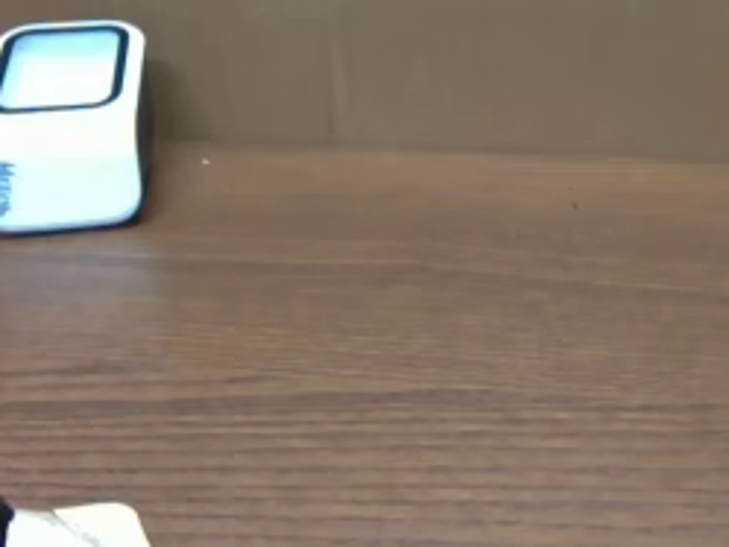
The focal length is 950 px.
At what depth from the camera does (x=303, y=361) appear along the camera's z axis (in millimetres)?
437

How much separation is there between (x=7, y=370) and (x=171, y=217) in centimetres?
14.8

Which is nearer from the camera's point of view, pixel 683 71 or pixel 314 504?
pixel 314 504

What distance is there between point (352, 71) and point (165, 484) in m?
0.331

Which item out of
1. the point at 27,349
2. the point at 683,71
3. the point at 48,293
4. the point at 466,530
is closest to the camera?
the point at 466,530

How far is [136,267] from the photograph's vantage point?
0.521 meters

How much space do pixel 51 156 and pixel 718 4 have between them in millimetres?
393

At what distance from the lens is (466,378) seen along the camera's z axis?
0.416 metres

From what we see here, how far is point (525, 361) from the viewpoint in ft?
1.386

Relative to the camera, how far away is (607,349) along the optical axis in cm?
42.3

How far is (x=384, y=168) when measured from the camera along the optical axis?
609mm

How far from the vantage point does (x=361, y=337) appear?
0.450m

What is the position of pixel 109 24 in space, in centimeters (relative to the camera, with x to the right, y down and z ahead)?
(-15.4, -15.5, 60.3)

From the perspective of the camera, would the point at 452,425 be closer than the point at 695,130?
Yes

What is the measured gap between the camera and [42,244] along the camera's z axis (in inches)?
21.73

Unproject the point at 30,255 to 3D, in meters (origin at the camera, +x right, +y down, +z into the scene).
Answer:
(-0.176, -0.011, 0.543)

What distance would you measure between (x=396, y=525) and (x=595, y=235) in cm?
23.3

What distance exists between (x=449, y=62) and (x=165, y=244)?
210mm

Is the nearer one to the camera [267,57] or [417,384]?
[417,384]

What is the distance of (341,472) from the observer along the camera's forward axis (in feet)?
1.223

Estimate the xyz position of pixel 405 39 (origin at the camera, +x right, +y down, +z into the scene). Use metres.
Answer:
(0.027, -0.151, 0.603)

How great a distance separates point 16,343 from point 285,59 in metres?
0.260

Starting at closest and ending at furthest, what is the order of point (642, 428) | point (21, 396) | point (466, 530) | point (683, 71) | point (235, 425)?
1. point (466, 530)
2. point (642, 428)
3. point (235, 425)
4. point (21, 396)
5. point (683, 71)
